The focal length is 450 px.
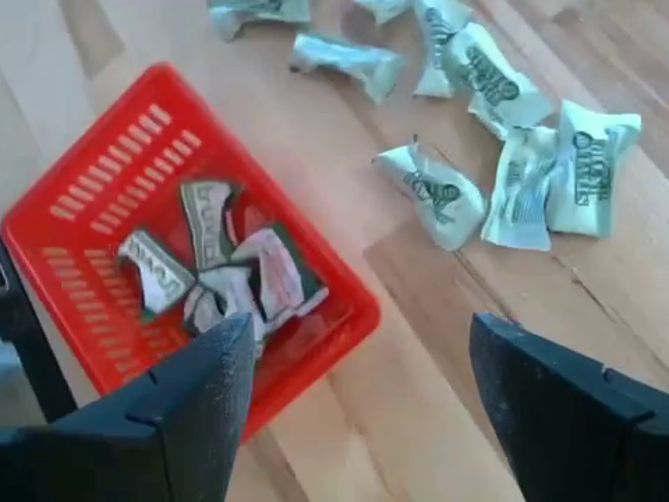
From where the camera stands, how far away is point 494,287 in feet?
0.697

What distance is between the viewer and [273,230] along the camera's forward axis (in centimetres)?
22.3

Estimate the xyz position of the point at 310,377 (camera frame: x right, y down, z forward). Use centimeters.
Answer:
(-0.9, 4.8, 17.2)

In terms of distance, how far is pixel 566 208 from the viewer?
0.205 metres

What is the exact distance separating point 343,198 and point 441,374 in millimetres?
98

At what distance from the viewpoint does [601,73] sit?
214 millimetres

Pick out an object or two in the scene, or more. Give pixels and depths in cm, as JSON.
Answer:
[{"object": "red basket", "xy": [81, 209], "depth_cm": 22.7}]

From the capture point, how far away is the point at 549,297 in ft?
0.679

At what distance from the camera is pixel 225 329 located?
95 millimetres

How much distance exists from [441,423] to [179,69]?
0.792 ft

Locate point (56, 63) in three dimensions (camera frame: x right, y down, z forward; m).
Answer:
(-0.180, -0.121, 0.286)

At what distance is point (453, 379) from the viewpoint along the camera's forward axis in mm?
211

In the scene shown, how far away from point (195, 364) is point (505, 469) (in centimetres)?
17.7

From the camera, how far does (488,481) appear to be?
202 mm

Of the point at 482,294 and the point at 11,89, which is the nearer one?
the point at 482,294

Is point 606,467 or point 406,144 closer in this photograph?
point 606,467

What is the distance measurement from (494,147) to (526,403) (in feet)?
0.540

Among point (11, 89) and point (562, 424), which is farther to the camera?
point (11, 89)
